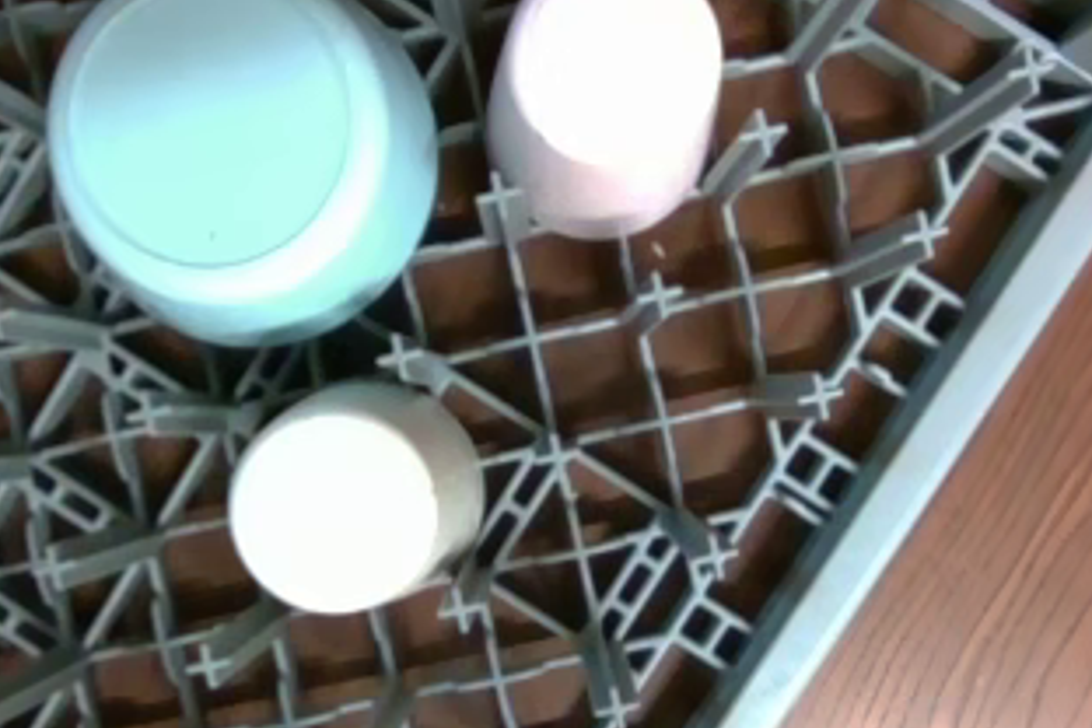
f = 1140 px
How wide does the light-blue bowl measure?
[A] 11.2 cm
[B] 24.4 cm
[A]
